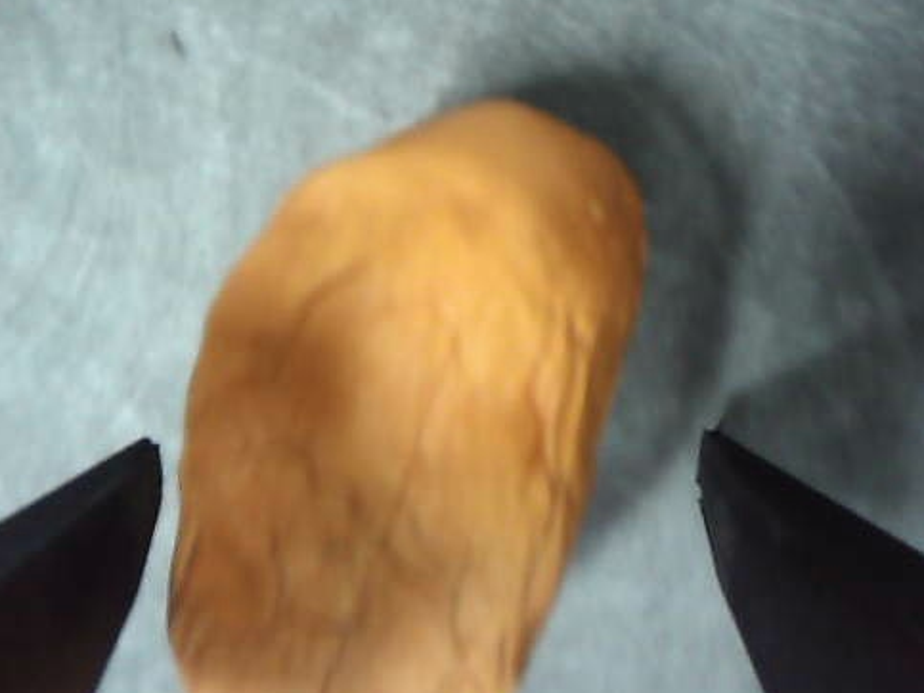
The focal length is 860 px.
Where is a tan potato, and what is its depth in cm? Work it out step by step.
Pixel: (406, 374)
Endpoints: (195, 368), (593, 470)
Size in pixels = sqrt((593 - 195)^2 + (470 - 368)^2) = 411 px
True size: about 4.7 cm
Distance from the camera = focal length * true size / size in pixels = 860 * 4.7 / 411 = 9.8 cm
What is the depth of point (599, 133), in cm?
12.6
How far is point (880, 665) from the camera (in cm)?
8.1
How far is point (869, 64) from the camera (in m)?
0.113
